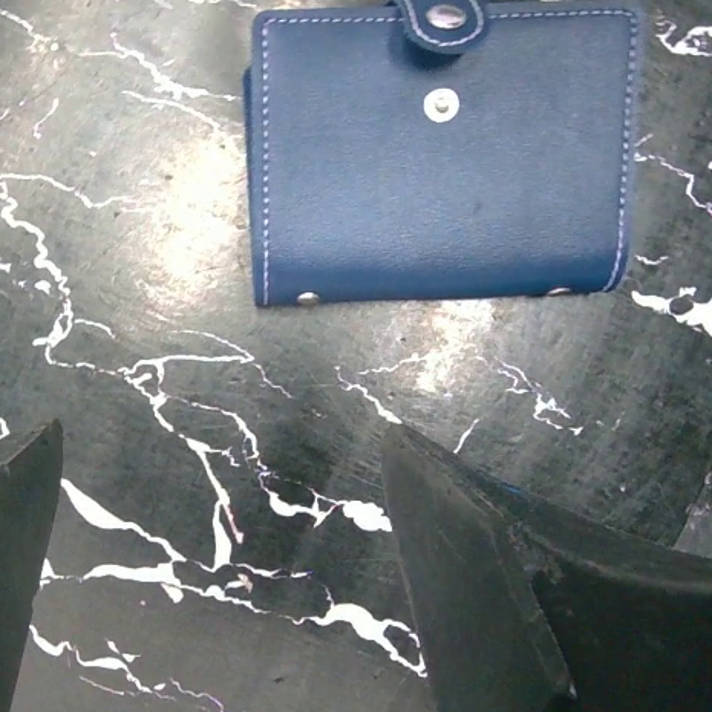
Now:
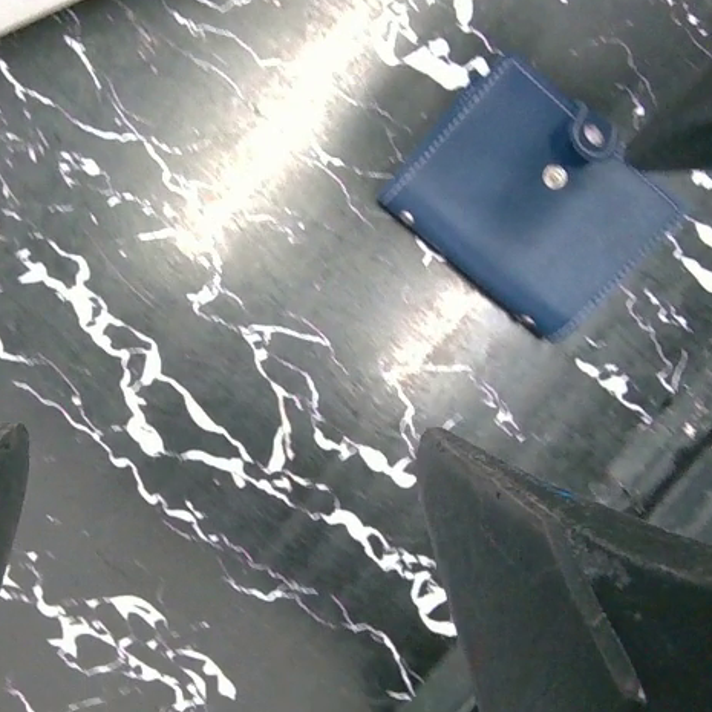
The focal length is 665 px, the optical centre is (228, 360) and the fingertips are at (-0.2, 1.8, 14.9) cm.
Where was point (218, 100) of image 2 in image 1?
[6, 50]
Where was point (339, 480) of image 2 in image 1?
[320, 557]
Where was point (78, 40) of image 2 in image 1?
out of view
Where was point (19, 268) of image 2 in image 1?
out of view
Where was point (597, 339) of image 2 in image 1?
[655, 254]
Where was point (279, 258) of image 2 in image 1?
[146, 252]
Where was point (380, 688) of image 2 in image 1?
out of view
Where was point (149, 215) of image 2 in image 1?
out of view
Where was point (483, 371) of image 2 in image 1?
[493, 344]
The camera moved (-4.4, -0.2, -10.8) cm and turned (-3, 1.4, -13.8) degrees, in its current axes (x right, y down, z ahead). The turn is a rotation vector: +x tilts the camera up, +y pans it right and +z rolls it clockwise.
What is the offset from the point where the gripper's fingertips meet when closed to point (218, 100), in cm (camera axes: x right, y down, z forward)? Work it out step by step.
Same point in image 1: (6, 50)
Lens distortion: small
Corrected for the turn = (6, 50) rotated by (3, -1.4, 13.8) degrees = (69, -44)
Shift in x = 69 - 218 = -149 px
Pixels from centre = 69 - 228 = -159 px
Depth = (focal length × move right - pixels from centre × move ahead) / shift = (665 × (-4.4) - (-159) × (-10.8)) / (-149) = (-2926 - 1717.2) / (-149) = -4643.2 / (-149) = 31.2 cm
Right of the camera = (x - centre x) × depth / focal length = (218 - 228) × 31.2 / 665 = -0.5 cm
Down from the camera = (y - centre y) × depth / focal length = (100 - 360) × 31.2 / 665 = -12.2 cm
From the fingertips = (right, down, depth) - fingertips = (-0.5, -12.2, 31.2) - (-0.2, 1.8, 14.9) = (-0.3, -14.0, 16.3) cm
Is that point where the fingertips would close? no
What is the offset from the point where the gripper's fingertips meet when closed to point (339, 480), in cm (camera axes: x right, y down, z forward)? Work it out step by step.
Same point in image 1: (320, 557)
Lens distortion: small
Corrected for the turn = (320, 557) rotated by (3, -1.4, 13.8) degrees = (258, 534)
Shift in x = 258 - 339 = -81 px
Pixels from centre = 258 - 228 = 30 px
Depth = (focal length × move right - pixels from centre × move ahead) / shift = (665 × (-4.4) - 30 × (-10.8)) / (-81) = (-2926 - (-324)) / (-81) = -2602 / (-81) = 32.1 cm
Right of the camera = (x - centre x) × depth / focal length = (339 - 228) × 32.1 / 665 = 5.4 cm
Down from the camera = (y - centre y) × depth / focal length = (480 - 360) × 32.1 / 665 = 5.8 cm
From the fingertips = (right, down, depth) - fingertips = (5.4, 5.8, 32.1) - (-0.2, 1.8, 14.9) = (5.6, 4.0, 17.2) cm
Is that point where the fingertips would close? no
